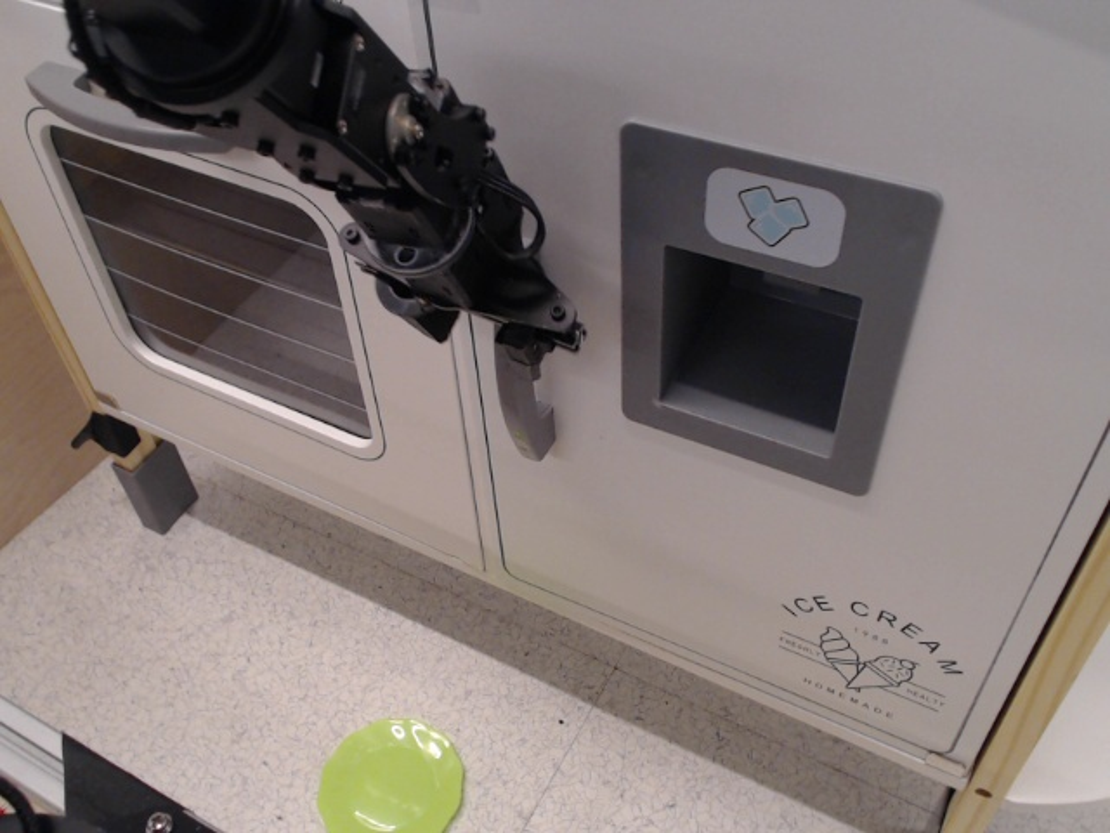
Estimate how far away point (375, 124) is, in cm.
28.1
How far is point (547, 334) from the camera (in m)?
0.408
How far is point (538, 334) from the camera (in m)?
0.409
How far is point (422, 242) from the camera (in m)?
0.348
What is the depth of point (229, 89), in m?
0.226
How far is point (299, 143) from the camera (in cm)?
26.4
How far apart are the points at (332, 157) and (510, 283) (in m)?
0.133
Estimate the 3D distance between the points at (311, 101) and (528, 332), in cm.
16.0
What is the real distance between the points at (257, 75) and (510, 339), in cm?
19.3
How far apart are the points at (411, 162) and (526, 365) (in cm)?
14.3
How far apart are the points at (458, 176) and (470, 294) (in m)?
0.065
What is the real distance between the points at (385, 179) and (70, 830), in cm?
18.6
